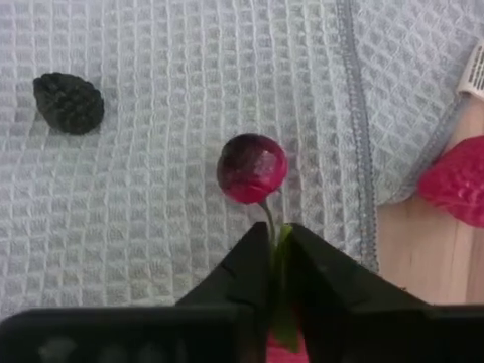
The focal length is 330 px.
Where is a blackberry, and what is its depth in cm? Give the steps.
Pixel: (69, 103)
Opposite edges: (68, 74), (68, 133)
Apparent size = 133 - 74 = 59 px
Real size: about 2.2 cm
Distance = focal length * real size / apparent size = 330 * 2.2 / 59 = 12.3 cm
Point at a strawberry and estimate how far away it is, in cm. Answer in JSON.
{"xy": [483, 182], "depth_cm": 10.2}
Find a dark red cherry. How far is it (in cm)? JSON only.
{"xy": [251, 167], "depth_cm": 10.4}
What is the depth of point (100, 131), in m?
0.129
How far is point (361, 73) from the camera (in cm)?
13.2
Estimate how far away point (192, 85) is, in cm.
13.2
